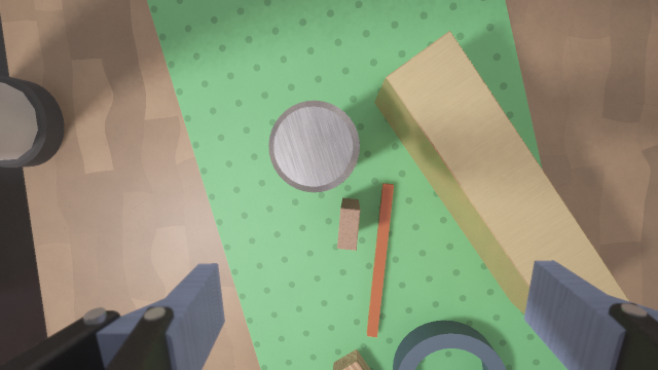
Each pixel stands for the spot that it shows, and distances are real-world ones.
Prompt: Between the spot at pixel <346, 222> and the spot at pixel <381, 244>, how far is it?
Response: Approximately 6.9 cm

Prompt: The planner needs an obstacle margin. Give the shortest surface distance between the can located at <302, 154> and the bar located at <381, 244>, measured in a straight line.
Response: Approximately 3.5 cm

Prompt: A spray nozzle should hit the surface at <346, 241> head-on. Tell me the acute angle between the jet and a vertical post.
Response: Approximately 0 deg

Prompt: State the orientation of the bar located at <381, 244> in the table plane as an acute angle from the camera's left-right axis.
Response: Approximately 85 deg

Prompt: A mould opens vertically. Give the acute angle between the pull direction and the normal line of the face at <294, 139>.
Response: Approximately 0 deg

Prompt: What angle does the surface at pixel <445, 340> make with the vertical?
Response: Approximately 90 deg

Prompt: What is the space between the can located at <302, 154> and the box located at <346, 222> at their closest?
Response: Approximately 2.3 cm

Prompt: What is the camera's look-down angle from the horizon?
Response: Approximately 83 deg

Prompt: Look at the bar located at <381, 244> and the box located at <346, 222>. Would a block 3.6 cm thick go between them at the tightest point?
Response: No

